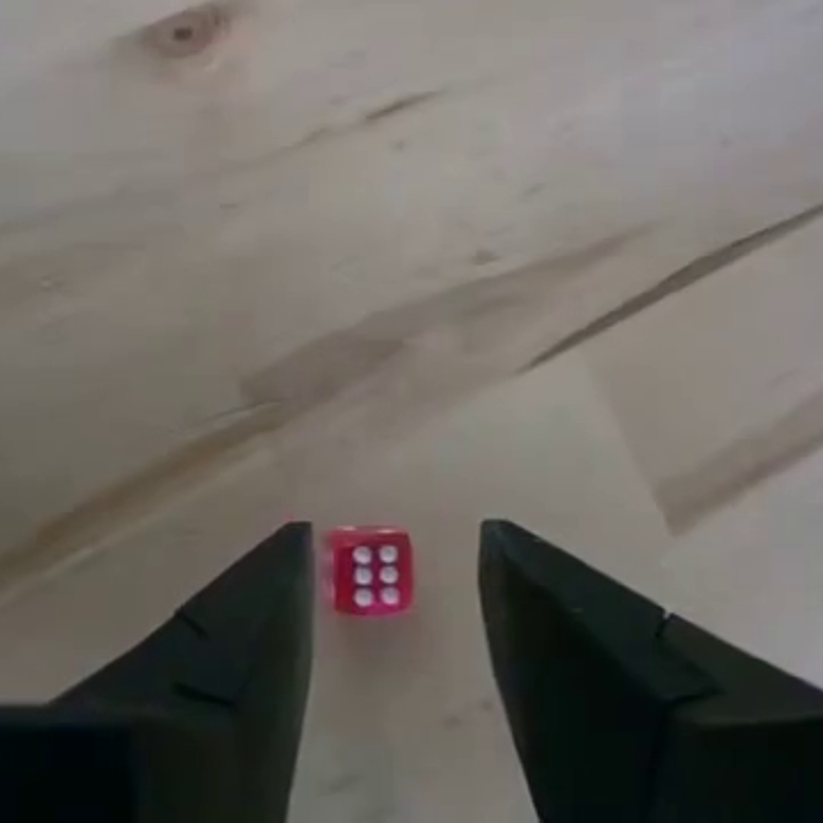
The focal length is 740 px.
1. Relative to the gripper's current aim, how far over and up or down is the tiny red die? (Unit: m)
The move is 0.004 meters left and 0.012 meters down.
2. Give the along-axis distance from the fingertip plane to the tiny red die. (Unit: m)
Estimated 0.017 meters.
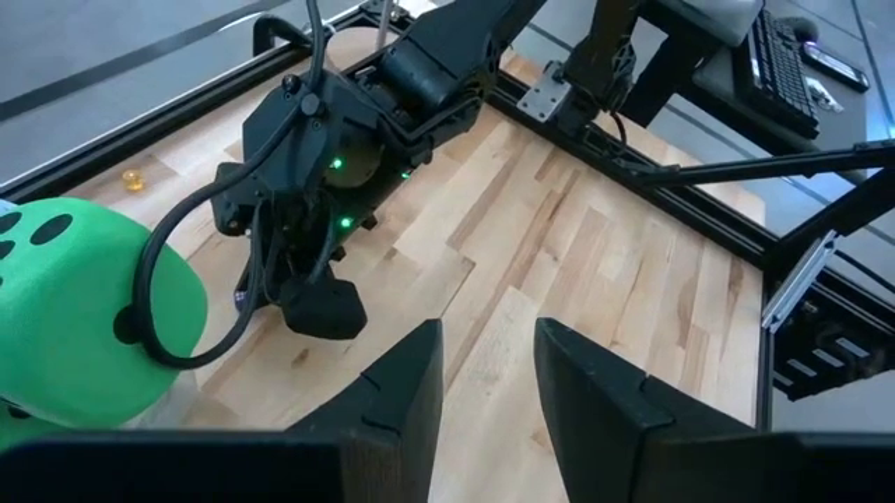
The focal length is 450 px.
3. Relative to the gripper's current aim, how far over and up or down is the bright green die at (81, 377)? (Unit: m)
The move is 0.153 meters left and 0.048 meters down.
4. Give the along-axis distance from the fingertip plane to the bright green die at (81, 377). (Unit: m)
Estimated 0.049 meters.
